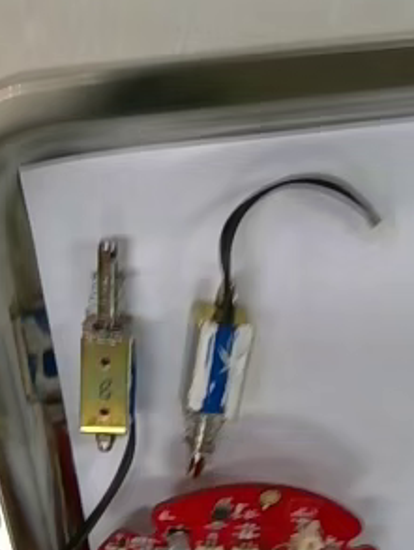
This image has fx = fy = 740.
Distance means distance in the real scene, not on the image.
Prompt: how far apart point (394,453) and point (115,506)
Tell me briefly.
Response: Just about 87 mm.

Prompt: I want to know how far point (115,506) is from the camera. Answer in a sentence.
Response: It's 219 mm away.

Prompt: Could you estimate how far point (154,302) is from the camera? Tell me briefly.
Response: Close to 198 mm.

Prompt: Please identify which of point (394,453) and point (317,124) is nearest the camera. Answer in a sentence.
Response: Point (317,124) is nearer the lens.

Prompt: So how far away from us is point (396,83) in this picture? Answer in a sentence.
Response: The depth is 157 mm.

